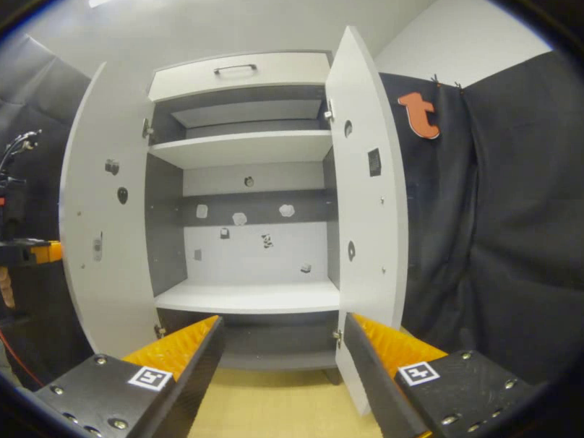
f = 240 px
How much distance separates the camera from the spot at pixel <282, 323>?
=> 78.1 centimetres
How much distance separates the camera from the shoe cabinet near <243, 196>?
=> 77.4 centimetres
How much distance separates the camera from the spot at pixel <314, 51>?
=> 49.2 centimetres
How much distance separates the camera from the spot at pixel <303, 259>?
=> 79.3 centimetres
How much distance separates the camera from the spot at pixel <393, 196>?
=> 25.3 centimetres
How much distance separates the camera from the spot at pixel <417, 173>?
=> 84.4 centimetres
